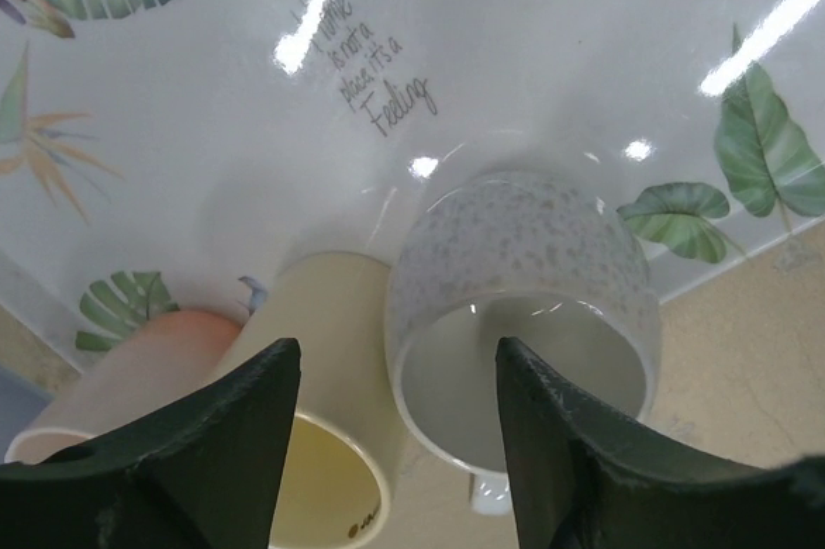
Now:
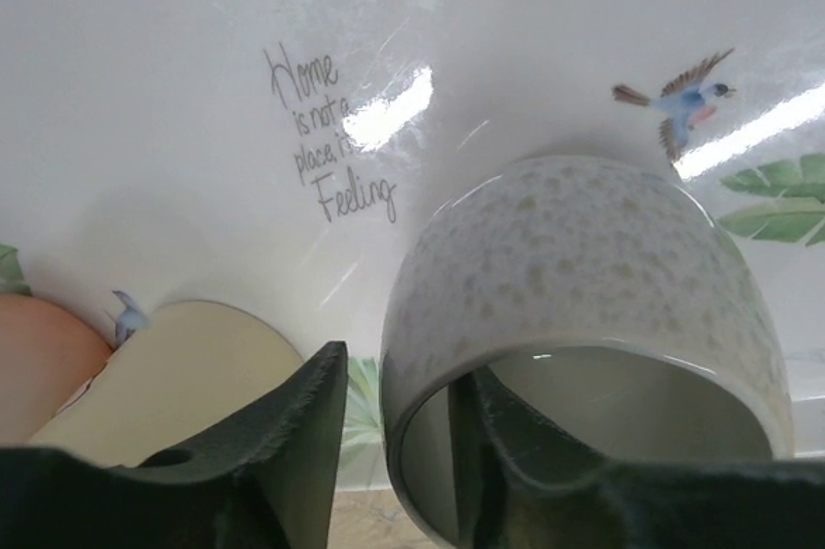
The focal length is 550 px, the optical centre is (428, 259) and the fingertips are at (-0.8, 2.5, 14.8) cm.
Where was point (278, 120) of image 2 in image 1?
[318, 65]
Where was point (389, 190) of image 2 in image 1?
[422, 86]
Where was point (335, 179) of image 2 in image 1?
[378, 96]
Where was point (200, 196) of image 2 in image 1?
[280, 160]
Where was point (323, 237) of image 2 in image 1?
[384, 153]
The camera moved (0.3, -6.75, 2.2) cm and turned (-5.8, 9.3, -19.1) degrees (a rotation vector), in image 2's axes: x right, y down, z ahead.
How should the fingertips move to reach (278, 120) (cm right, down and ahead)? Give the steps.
Match in image 1: (318, 65)
Lens distortion: small
With the camera's turn undone = (318, 65) rotated by (5.8, -9.3, 19.1) degrees = (302, -52)
Disparity in y = -52 − 120 = -172 px
Pixels from centre = -52 − 259 = -311 px
Depth = (focal length × move down − pixels from centre × move ahead) ÷ disparity = (550 × (-6.75) − (-311) × 2.2) ÷ (-172) = (-3712.5 − (-684.2)) ÷ (-172) = -3028.3 ÷ (-172) = 17.6 cm
Right of the camera = (x − centre x) × depth ÷ focal length = (278 − 428) × 17.6 ÷ 550 = -4.8 cm
Down from the camera = (y − centre y) × depth ÷ focal length = (120 − 259) × 17.6 ÷ 550 = -4.4 cm
From the fingertips = (right, down, depth) − fingertips = (-4.8, -4.4, 17.6) − (-0.8, 2.5, 14.8) = (-4.0, -6.9, 2.8) cm
Between the fingers? no
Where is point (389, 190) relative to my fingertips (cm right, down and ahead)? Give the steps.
Match in image 1: (422, 86)
Lens distortion: small
With the camera's turn undone = (422, 86) rotated by (5.8, -9.3, 19.1) degrees = (401, 15)
Disparity in y = 15 − 190 = -175 px
Pixels from centre = 15 − 259 = -244 px
Depth = (focal length × move down − pixels from centre × move ahead) ÷ disparity = (550 × (-6.75) − (-244) × 2.2) ÷ (-175) = (-3712.5 − (-536.8)) ÷ (-175) = -3175.7 ÷ (-175) = 18.1 cm
Right of the camera = (x − centre x) × depth ÷ focal length = (389 − 428) × 18.1 ÷ 550 = -1.3 cm
Down from the camera = (y − centre y) × depth ÷ focal length = (190 − 259) × 18.1 ÷ 550 = -2.3 cm
From the fingertips = (right, down, depth) − fingertips = (-1.3, -2.3, 18.1) − (-0.8, 2.5, 14.8) = (-0.5, -4.8, 3.3) cm
Between the fingers? no
